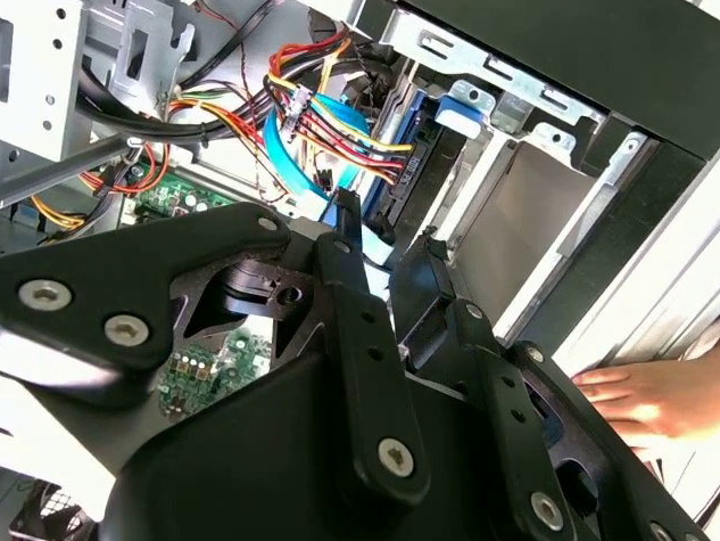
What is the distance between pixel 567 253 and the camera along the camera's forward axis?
183 mm

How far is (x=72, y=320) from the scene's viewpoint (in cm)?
6.3

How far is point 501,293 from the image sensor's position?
0.858 feet

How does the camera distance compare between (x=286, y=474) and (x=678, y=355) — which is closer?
(x=286, y=474)

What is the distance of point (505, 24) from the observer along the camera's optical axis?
0.471 ft

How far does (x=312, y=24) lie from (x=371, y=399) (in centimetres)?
23.4

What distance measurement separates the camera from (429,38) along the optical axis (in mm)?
150

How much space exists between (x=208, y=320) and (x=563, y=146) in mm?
147

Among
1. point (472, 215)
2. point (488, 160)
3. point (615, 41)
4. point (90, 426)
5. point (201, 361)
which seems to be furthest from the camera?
point (201, 361)

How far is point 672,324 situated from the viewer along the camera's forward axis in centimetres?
40.2

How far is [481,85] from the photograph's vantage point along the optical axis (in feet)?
0.548

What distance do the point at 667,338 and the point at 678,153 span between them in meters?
0.318

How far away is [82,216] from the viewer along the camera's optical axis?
1.064ft

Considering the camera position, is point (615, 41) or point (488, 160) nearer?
point (615, 41)

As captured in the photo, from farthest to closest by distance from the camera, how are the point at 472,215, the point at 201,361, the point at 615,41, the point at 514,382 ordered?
the point at 201,361 > the point at 472,215 > the point at 615,41 > the point at 514,382

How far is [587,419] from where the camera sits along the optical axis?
10.1 cm

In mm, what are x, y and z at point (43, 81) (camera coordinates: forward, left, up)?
(165, 118, 70)

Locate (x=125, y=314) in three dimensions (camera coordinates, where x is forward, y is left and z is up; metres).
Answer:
(0.068, 0.036, -0.007)

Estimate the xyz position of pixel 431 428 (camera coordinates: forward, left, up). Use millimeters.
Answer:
(82, -13, -29)

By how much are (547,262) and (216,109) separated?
0.661ft

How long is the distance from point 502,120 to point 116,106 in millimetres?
194

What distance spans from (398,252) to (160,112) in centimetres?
17.8

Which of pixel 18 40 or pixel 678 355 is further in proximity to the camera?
pixel 678 355
